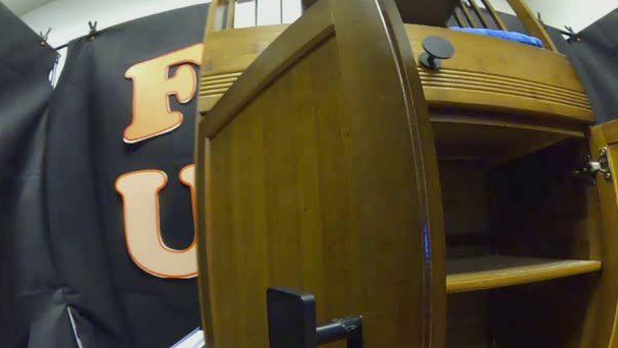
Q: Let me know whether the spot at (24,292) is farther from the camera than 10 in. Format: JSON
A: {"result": true}
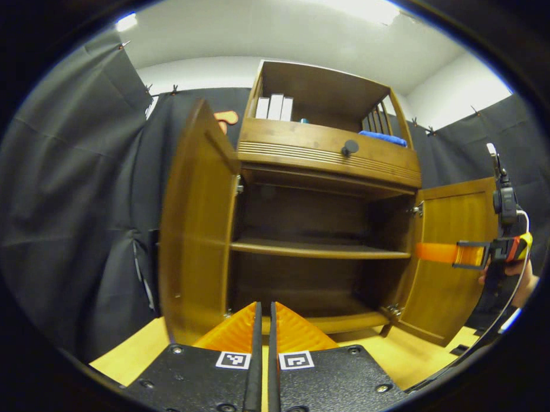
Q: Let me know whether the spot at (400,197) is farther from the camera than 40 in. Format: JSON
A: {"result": false}
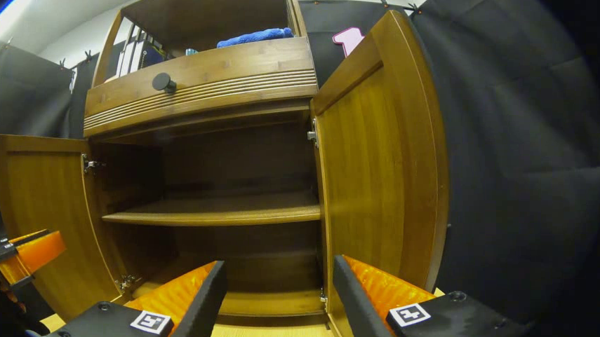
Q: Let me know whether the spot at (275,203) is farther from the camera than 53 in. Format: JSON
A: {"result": false}
